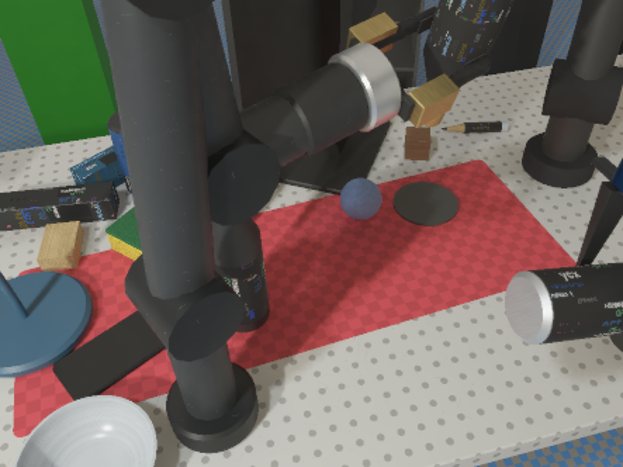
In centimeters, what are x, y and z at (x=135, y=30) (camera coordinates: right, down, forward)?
(-9.6, -11.2, 32.3)

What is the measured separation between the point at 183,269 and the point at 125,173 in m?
0.47

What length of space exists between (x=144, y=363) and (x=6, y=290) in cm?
17.6

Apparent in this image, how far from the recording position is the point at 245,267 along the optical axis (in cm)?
63.2

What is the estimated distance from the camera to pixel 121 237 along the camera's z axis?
77.8cm

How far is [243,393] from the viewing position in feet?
2.00

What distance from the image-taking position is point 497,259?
2.563 ft

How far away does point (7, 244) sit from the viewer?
0.83 m

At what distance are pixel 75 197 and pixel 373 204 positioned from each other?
0.42 m

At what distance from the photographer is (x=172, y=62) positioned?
0.34 meters

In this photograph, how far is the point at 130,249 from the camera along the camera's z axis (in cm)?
78.1

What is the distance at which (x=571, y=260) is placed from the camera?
2.545 ft

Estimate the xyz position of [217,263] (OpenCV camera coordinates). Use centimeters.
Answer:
(-10.0, 3.2, 62.9)
